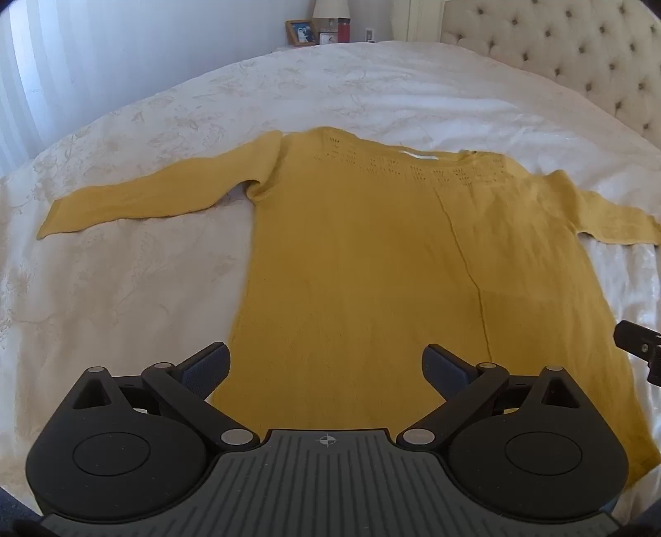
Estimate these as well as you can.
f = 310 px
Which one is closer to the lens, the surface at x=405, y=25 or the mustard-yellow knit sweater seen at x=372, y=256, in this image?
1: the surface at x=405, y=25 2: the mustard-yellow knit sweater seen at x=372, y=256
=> 2
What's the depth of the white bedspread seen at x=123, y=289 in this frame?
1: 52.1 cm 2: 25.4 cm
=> 2
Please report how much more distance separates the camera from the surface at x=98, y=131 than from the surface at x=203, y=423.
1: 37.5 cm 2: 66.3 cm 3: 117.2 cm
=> 1
